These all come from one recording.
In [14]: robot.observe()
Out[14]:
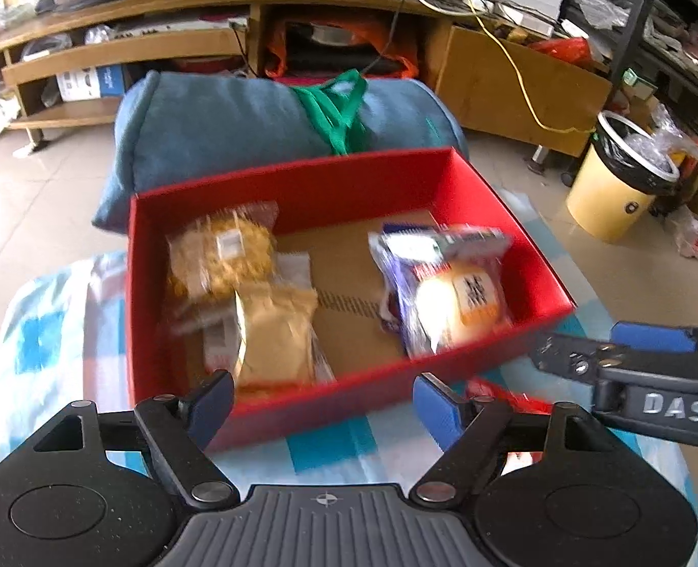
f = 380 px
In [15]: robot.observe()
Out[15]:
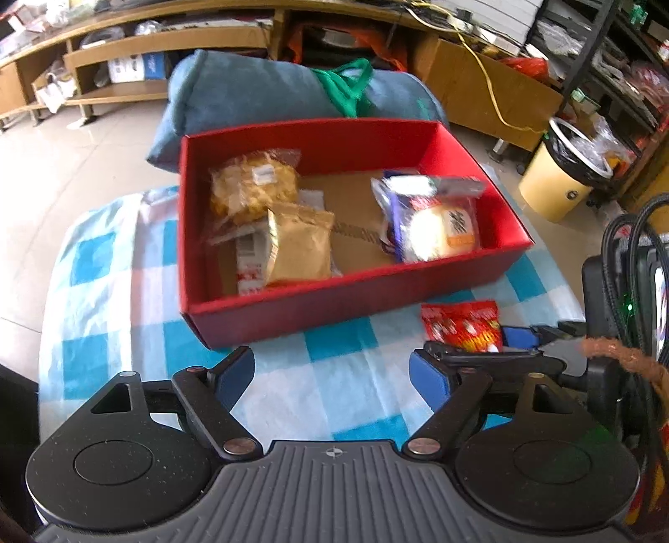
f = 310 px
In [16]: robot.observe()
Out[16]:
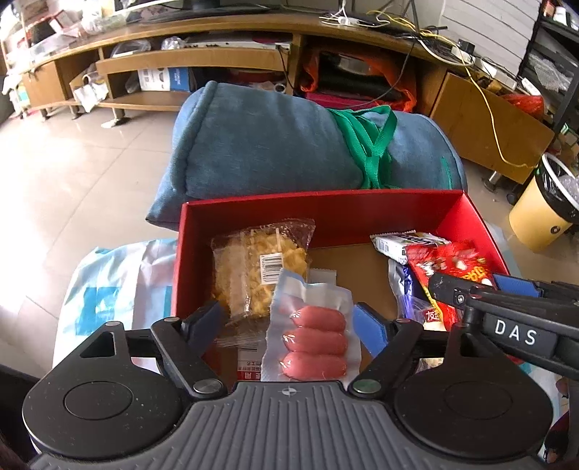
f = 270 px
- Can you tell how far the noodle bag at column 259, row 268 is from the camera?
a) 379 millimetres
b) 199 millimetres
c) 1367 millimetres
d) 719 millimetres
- b
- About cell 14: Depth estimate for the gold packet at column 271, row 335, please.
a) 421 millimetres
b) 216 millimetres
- b
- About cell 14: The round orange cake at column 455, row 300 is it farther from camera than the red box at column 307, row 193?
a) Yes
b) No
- b
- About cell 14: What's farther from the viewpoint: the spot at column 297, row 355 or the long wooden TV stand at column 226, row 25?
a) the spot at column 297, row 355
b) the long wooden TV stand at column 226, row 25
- b
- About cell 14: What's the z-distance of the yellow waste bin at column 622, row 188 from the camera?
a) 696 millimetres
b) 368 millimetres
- a
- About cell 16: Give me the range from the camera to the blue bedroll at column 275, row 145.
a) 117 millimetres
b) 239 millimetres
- b
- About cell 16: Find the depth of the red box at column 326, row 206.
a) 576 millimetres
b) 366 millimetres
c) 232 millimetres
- c
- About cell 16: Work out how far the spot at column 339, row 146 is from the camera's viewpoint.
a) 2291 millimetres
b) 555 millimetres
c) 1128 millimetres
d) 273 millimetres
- d
